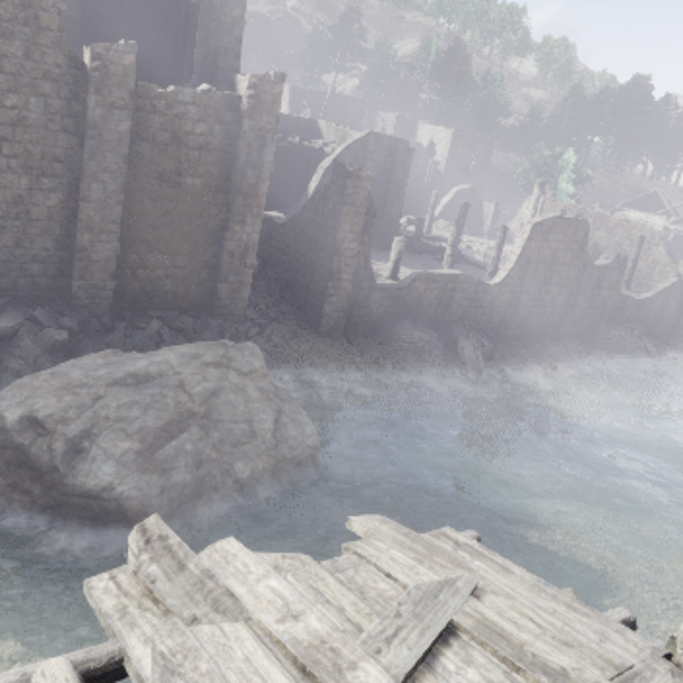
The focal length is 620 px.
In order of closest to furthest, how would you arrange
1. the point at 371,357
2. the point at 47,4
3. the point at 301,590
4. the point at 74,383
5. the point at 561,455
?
the point at 301,590 < the point at 74,383 < the point at 47,4 < the point at 561,455 < the point at 371,357

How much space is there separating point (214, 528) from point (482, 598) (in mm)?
10344

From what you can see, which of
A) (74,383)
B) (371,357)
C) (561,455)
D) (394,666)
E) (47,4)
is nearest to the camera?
(394,666)

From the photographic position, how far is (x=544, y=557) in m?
17.4

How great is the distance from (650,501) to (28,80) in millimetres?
24537

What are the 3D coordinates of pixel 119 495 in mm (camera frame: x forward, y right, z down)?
(13046, -4604, 3173)

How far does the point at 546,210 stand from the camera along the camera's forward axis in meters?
52.0

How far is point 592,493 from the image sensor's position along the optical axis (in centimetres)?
2168

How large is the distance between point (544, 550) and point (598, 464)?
7.62m

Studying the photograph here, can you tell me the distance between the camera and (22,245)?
19.8 m

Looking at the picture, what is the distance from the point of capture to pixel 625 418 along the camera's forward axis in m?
29.1

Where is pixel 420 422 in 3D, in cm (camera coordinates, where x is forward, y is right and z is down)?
(2364, 298, 300)

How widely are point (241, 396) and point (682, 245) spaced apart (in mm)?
66859

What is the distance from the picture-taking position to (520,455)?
23206 mm

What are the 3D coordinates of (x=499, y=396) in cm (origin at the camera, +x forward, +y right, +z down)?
(2749, 699, 239)

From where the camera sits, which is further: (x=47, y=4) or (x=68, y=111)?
(x=68, y=111)

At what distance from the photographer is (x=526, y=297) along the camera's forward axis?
3373 cm

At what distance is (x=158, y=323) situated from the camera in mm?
22060

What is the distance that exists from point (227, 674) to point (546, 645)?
8.60 feet

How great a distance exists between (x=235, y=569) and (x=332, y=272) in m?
20.6

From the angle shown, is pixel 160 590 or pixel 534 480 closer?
pixel 160 590

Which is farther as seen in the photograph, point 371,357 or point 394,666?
point 371,357

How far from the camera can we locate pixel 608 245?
4740 cm
